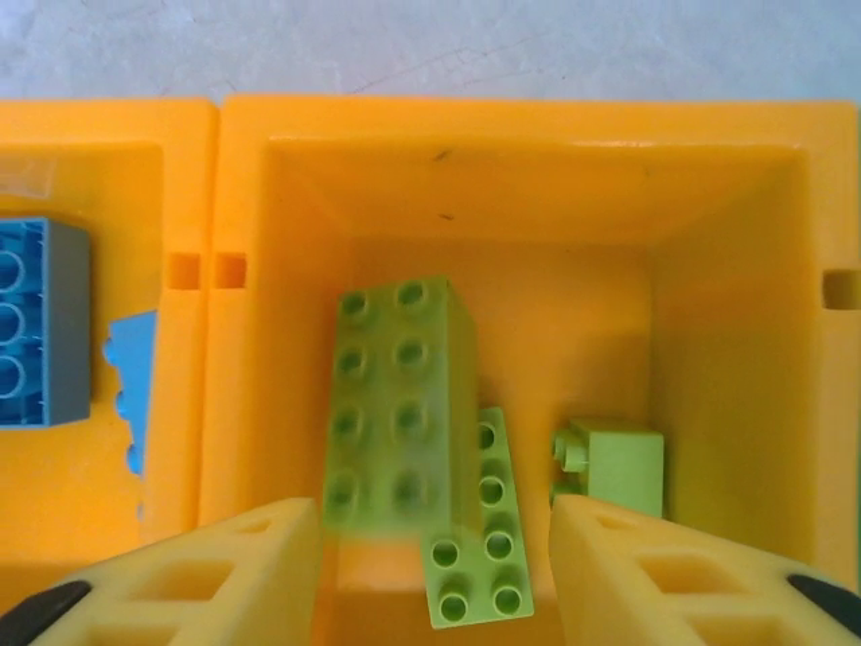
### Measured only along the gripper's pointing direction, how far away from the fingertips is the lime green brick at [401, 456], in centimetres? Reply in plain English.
To be level with the lime green brick at [401, 456], the gripper must still advance 3.2 cm.

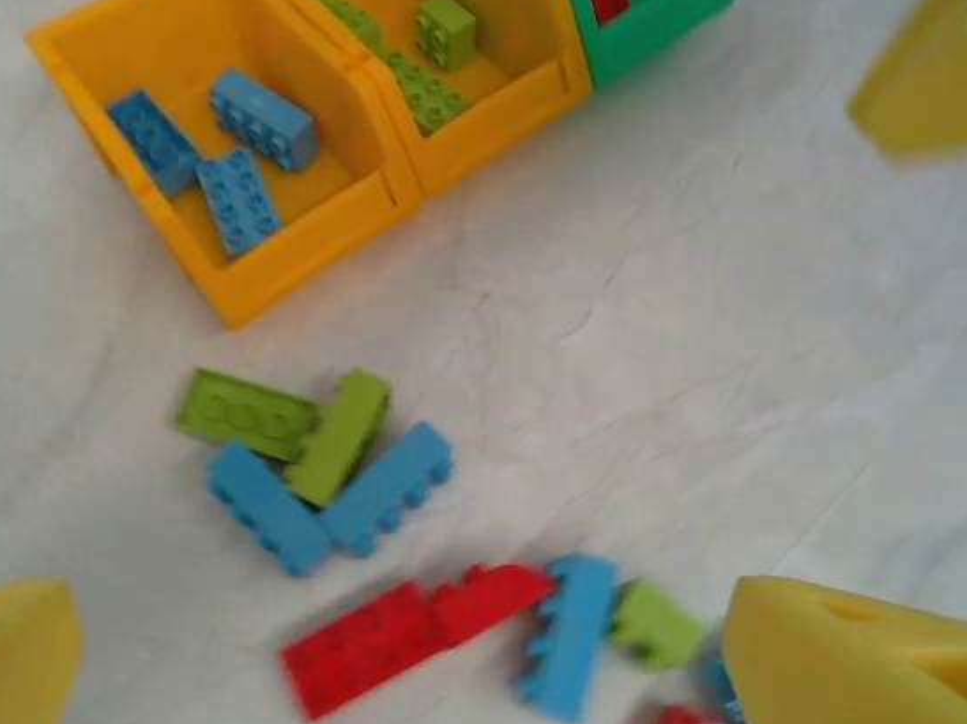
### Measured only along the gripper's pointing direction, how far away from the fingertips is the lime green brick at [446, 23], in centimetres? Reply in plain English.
To be level with the lime green brick at [446, 23], the gripper must still advance 38.0 cm.

